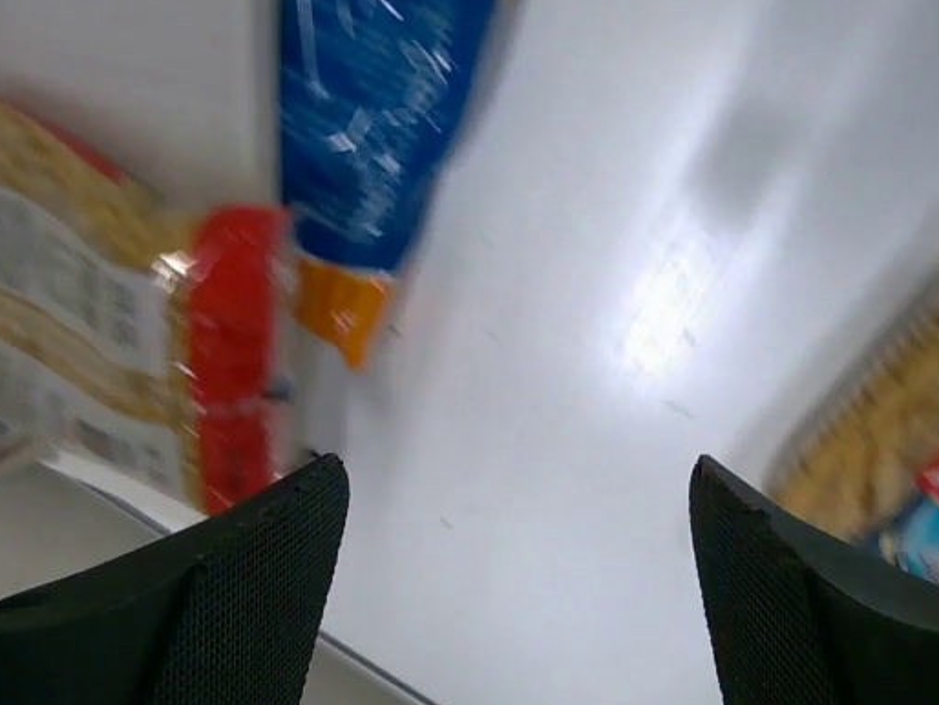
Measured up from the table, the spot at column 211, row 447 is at 121 mm.
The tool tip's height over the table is 210 mm.
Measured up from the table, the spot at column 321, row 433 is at 0 mm.
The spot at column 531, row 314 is 0 mm above the table.
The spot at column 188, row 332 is 128 mm above the table.
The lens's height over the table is 329 mm.
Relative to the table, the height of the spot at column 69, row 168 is 101 mm.
